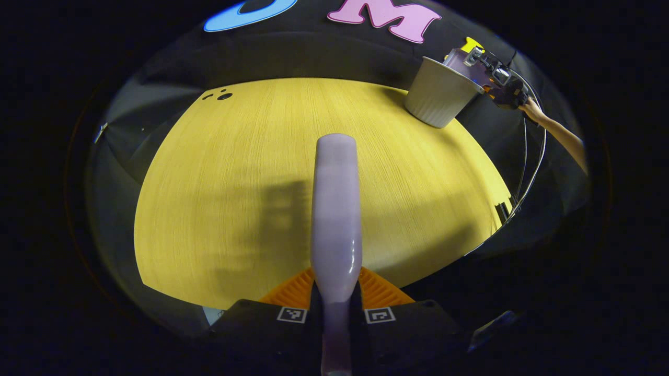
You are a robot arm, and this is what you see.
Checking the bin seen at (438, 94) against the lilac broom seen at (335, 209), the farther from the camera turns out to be the bin.
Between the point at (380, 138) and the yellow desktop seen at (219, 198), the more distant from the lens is the point at (380, 138).
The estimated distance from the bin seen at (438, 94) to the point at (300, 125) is 39 centimetres.
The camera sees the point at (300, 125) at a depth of 33 centimetres.
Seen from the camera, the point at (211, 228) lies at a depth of 20 centimetres.
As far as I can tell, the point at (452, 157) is 37 centimetres from the camera.
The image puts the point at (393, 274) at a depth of 20 centimetres.
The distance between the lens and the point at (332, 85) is 46 centimetres.
